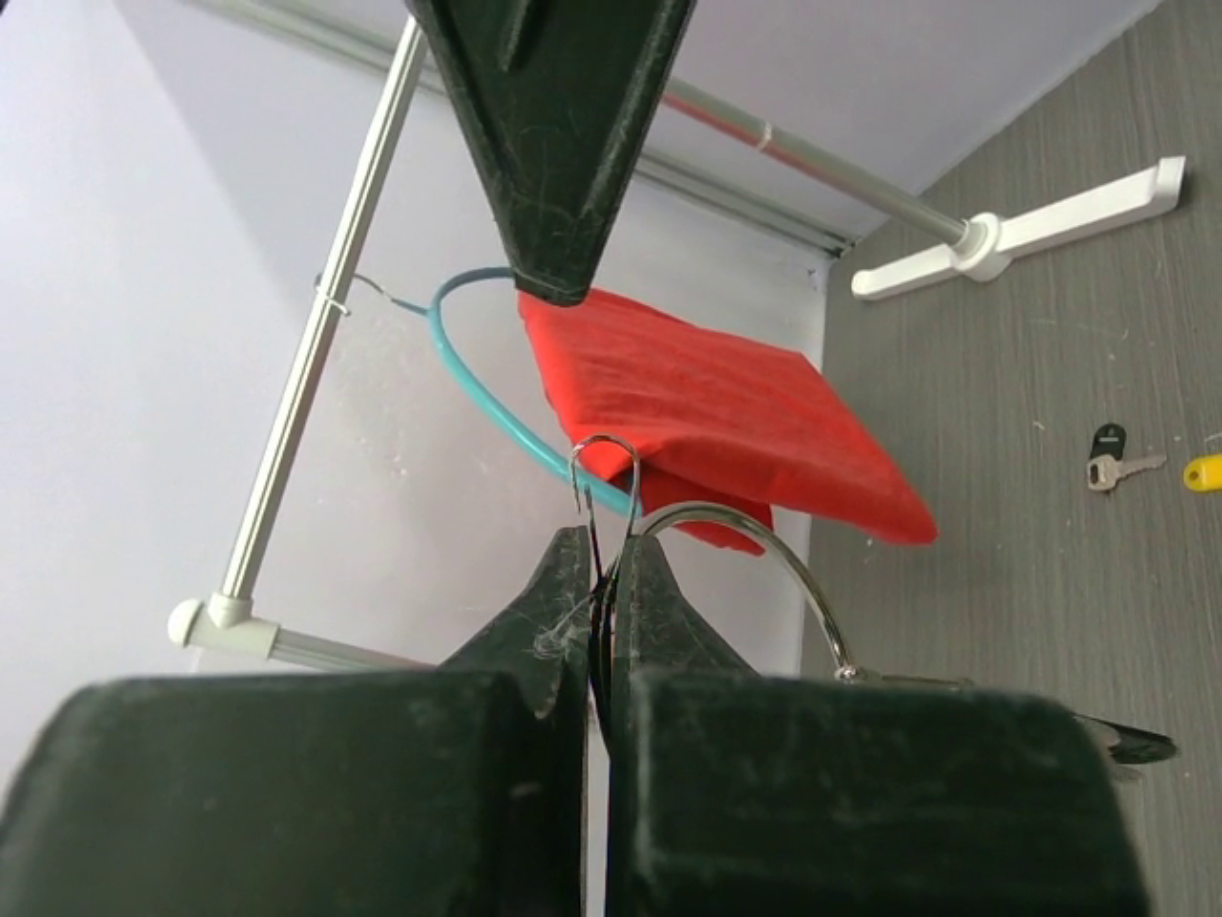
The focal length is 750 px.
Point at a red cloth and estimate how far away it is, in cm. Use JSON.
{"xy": [753, 438], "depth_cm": 48.0}
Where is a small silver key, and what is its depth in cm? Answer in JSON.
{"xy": [1104, 472], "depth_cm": 52.1}
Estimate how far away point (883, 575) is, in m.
0.719
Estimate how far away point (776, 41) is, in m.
0.751
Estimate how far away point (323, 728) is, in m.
0.032
